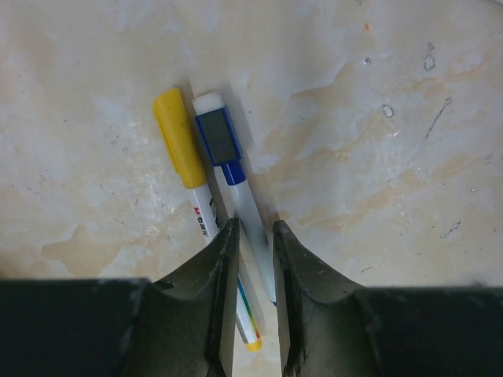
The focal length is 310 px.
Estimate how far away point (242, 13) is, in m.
0.12
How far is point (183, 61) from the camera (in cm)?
12.8
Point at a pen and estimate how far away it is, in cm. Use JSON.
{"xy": [214, 121], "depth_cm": 12.4}
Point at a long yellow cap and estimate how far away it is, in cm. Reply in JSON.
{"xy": [168, 107], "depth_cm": 12.4}
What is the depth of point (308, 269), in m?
0.09
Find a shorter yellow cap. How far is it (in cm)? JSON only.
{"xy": [255, 345], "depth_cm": 17.0}
